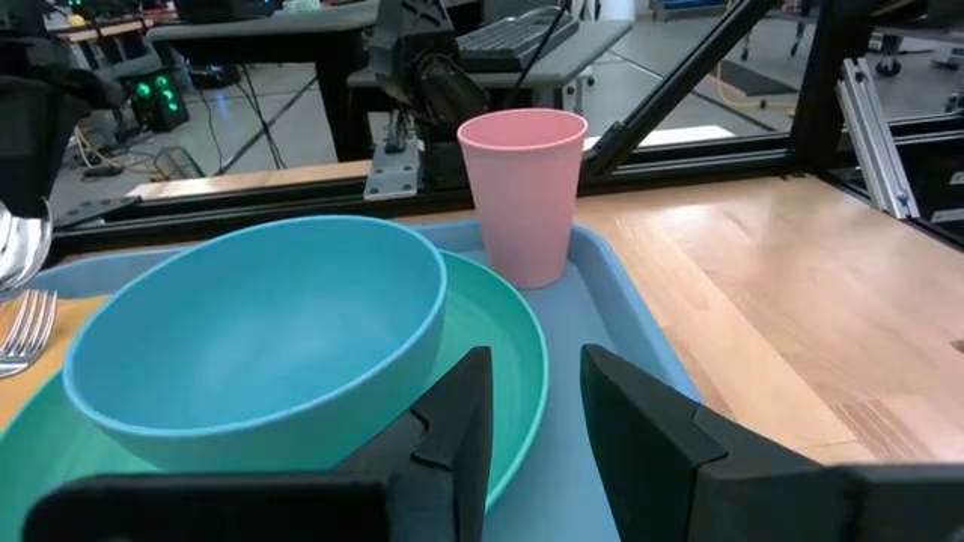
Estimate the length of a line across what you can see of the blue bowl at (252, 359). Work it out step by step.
Real span: about 13.8 cm
Edge pixels: (73, 344), (437, 344)
Apparent span = 437 - 73 = 364 px
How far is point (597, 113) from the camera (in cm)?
289.0
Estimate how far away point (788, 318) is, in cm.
29.6
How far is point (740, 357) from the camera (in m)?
0.273
